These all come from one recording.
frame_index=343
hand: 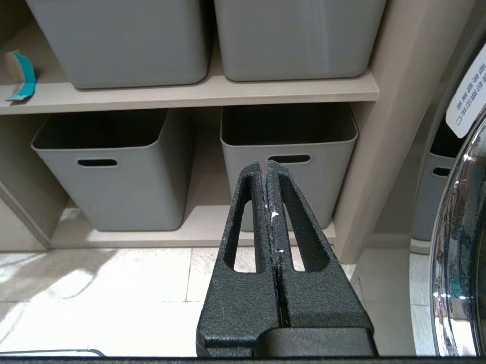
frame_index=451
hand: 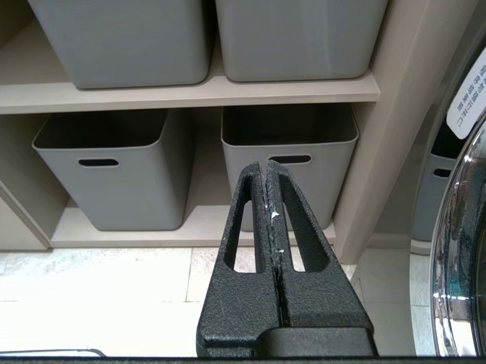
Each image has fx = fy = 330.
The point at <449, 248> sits 33 centimeters from the camera.
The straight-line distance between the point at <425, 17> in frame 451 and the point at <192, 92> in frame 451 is 34 centimeters.
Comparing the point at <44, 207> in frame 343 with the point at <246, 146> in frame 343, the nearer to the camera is the point at <246, 146> in frame 343.
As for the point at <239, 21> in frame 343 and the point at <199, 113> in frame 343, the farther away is the point at <199, 113> in frame 343.
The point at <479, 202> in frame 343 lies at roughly 30 centimeters from the camera.
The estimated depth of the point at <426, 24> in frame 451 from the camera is 39 centimeters.
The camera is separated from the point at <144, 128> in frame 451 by 89 centimeters.
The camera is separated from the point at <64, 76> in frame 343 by 59 centimeters.
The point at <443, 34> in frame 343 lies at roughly 39 centimeters from the camera.
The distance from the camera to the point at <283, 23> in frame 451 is 46 centimeters.
